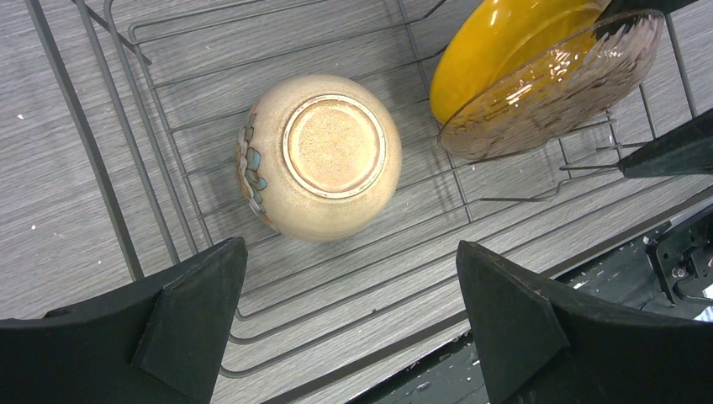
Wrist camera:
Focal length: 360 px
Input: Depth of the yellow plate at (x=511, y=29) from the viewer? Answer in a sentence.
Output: The depth of the yellow plate at (x=511, y=29) is 20.6 cm.
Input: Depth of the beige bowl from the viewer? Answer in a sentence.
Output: The depth of the beige bowl is 20.1 cm.
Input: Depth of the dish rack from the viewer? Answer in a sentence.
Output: The depth of the dish rack is 26.4 cm.
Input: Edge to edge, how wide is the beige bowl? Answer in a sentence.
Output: To grasp the beige bowl, the gripper must open about 9.8 cm.
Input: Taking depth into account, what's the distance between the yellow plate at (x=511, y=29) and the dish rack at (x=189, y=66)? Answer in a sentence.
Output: The Euclidean distance from the yellow plate at (x=511, y=29) to the dish rack at (x=189, y=66) measures 21.8 cm.
